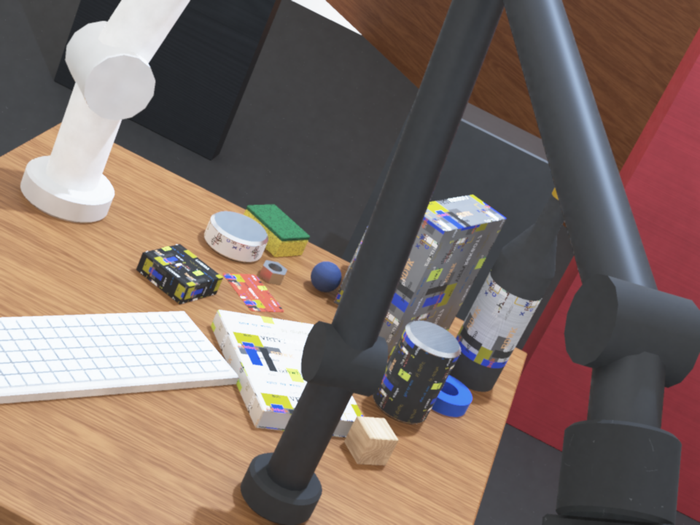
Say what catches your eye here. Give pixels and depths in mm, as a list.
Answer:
- book (269, 367): 1594 mm
- ball (326, 276): 1845 mm

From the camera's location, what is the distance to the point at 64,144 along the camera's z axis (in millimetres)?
1732

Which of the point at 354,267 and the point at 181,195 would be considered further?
the point at 181,195

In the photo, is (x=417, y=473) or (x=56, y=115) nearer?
(x=417, y=473)

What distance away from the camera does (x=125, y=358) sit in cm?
150.2

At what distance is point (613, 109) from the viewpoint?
16.482ft

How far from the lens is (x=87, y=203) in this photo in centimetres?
174.6

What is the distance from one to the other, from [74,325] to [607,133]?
3.787 m

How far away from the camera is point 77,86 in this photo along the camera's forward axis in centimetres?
170.8

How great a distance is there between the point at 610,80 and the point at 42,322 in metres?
3.858

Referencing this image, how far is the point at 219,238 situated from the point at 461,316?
1817mm

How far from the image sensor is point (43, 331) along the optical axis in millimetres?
1482

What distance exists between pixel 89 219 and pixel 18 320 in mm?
307

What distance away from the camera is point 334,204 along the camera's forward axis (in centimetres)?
447.2

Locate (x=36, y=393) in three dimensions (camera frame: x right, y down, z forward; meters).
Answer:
(-0.323, 0.135, 1.390)

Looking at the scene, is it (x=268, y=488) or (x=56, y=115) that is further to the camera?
(x=56, y=115)

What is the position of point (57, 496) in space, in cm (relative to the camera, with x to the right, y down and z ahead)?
(-27.8, 22.3, 128.6)

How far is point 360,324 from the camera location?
1306mm
